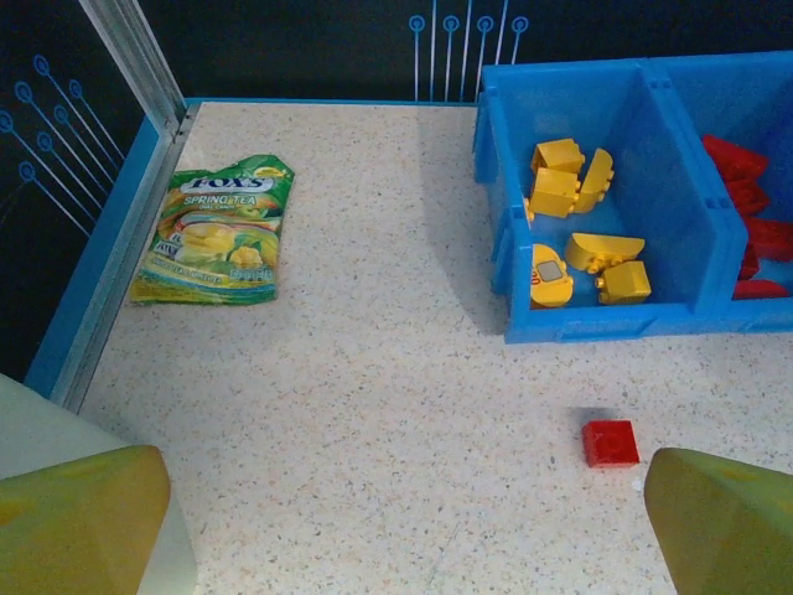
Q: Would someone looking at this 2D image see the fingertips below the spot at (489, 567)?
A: No
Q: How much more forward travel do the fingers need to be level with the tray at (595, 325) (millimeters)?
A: 261 mm
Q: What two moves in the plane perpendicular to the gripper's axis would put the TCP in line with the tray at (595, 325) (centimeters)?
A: Right 15.0 cm / down 11.8 cm
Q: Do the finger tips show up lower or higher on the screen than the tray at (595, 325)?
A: Lower
